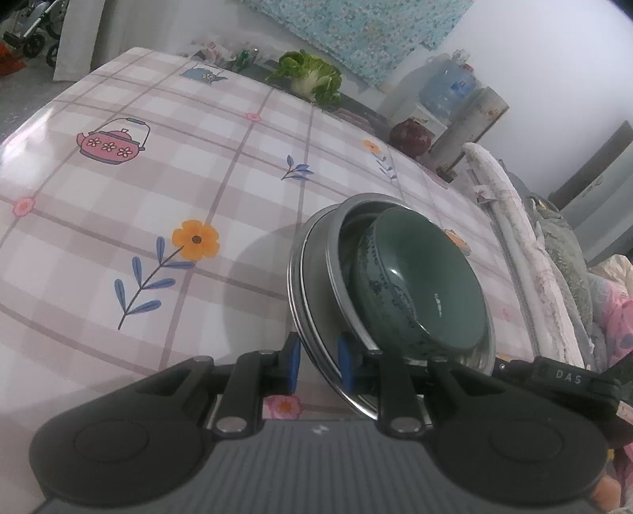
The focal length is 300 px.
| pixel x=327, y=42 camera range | 150.3 centimetres |
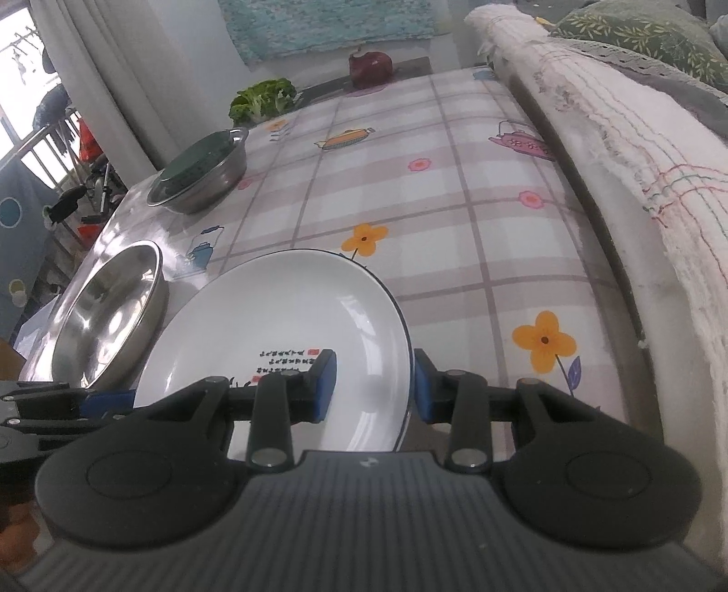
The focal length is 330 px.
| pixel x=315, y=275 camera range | 18.6 centimetres |
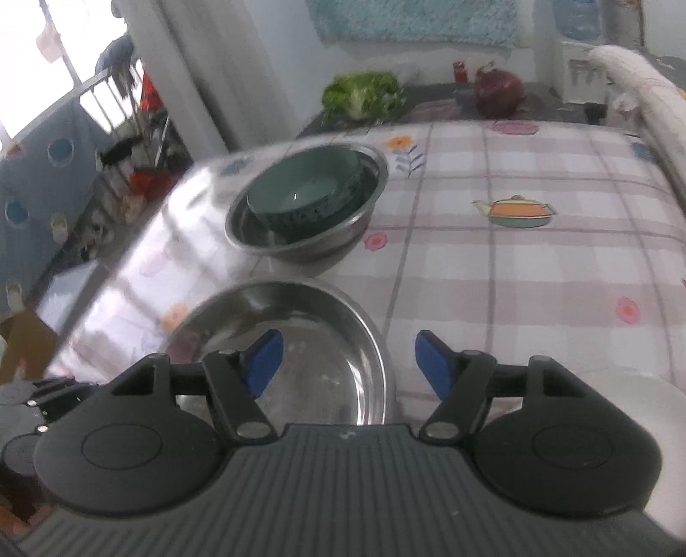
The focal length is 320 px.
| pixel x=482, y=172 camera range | 31.6 centimetres |
